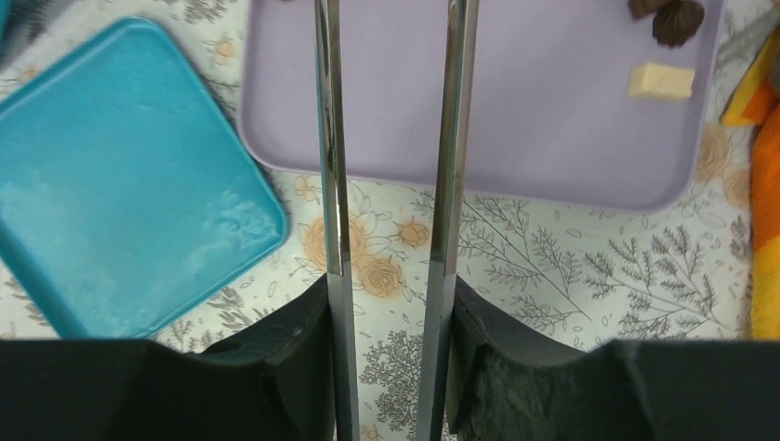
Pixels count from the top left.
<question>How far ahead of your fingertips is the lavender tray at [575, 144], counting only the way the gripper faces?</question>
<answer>It's 5.3 inches.</answer>
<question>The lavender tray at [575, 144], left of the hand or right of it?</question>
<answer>Looks like right.</answer>
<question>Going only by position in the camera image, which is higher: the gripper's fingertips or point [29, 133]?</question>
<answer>In the camera image, point [29, 133] appears higher than the gripper's fingertips.</answer>
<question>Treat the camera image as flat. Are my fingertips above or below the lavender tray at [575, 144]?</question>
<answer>The fingertips appear below the lavender tray at [575, 144] in the camera image.</answer>
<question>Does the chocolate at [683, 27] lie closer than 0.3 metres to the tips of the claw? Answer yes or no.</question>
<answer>yes</answer>
